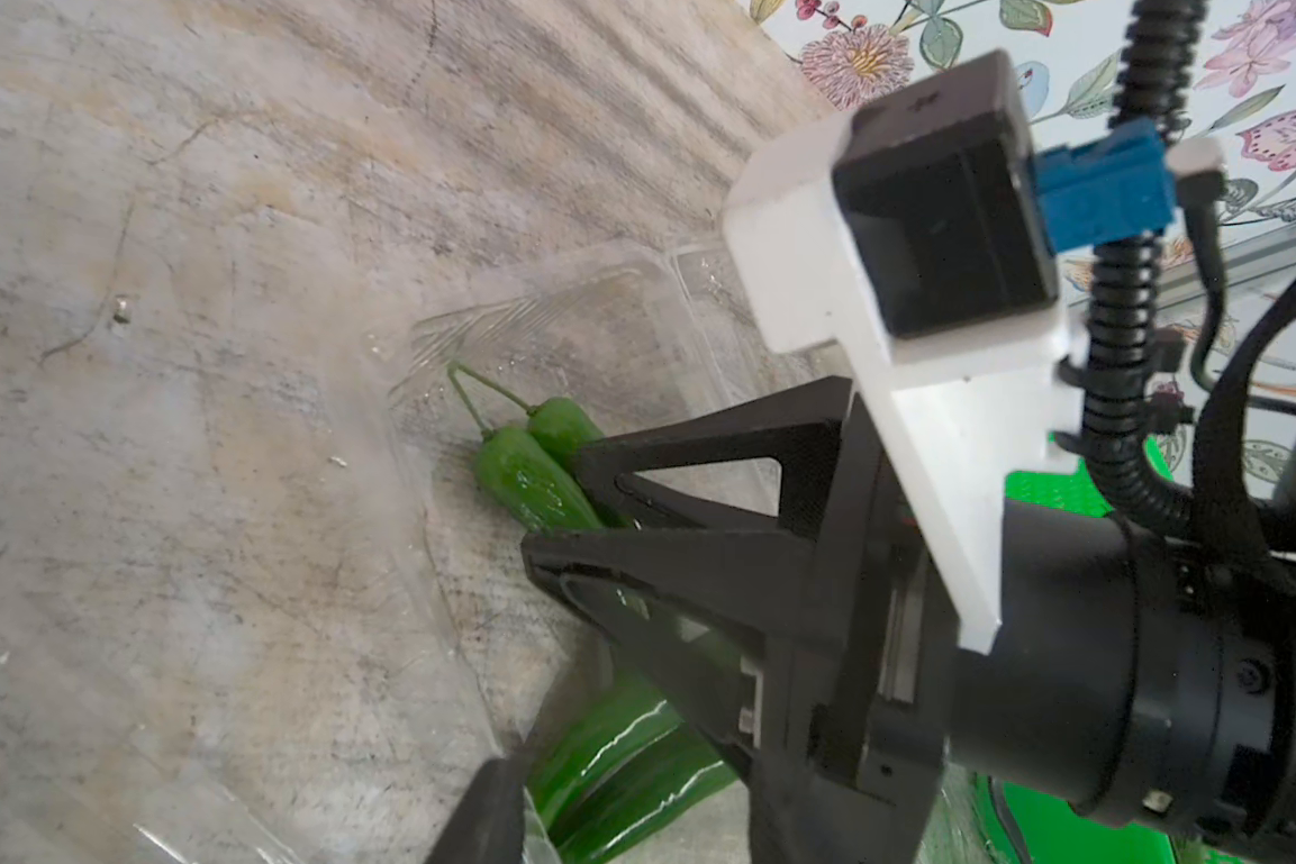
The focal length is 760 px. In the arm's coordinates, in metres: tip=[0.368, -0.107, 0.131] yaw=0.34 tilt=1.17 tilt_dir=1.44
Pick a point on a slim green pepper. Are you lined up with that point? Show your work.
Slim green pepper: at (642, 818)
Spot straight below the gripper: (250, 805)
Offset right in the image ≈ 0.080 m
Offset up in the image ≈ -0.002 m
Image right, in the arm's axes = (cos(yaw), sin(yaw)) = (cos(0.34), sin(0.34)) = (0.943, 0.333)
Image up, in the arm's axes = (-sin(yaw), cos(yaw)) = (-0.333, 0.943)
Move = offset right × image right + offset up × image up = 0.080 × (0.943, 0.333) + (-0.002) × (-0.333, 0.943) = (0.076, 0.025) m
Target = tip + move = (0.368, -0.107) + (0.076, 0.025) = (0.444, -0.082) m
Distance to move = √(0.076² + 0.025²) = 0.080 m
Lined up (within 0.02 m)? 0.080 ≥ 0.02, so no
